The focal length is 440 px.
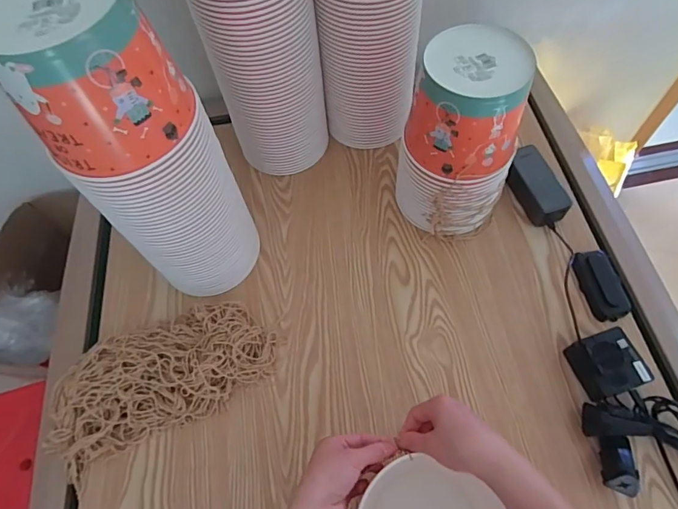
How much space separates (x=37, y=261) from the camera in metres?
1.112

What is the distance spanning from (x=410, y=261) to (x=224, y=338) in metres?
0.308

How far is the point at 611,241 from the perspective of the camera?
2.323 feet

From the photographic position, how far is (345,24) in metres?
0.626

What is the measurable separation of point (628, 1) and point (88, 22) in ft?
3.913

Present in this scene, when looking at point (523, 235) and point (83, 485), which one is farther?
point (523, 235)

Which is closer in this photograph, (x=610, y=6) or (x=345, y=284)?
(x=345, y=284)

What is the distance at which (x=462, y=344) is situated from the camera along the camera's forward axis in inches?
25.49

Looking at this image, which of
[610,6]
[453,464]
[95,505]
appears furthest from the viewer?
[610,6]

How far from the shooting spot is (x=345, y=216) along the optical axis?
0.758 metres

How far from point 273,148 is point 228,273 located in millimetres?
226

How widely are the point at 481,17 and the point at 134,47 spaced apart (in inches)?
42.60

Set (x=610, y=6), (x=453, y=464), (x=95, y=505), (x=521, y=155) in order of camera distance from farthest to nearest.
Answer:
(x=610, y=6) > (x=521, y=155) > (x=95, y=505) > (x=453, y=464)

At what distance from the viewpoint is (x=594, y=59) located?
1.149 metres

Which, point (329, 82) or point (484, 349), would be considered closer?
point (484, 349)

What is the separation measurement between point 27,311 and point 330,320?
71.6 centimetres

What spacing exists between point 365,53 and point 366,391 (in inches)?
19.59

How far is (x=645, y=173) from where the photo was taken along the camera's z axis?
1.960 metres

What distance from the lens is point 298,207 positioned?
0.774 meters

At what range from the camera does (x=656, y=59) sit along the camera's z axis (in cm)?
110.6

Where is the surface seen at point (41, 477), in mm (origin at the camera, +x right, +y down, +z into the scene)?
(-397, 297, 601)

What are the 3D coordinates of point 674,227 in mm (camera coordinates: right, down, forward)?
(1247, -100, 1642)

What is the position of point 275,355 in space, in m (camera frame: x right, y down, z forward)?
(-0.094, 0.148, 0.655)
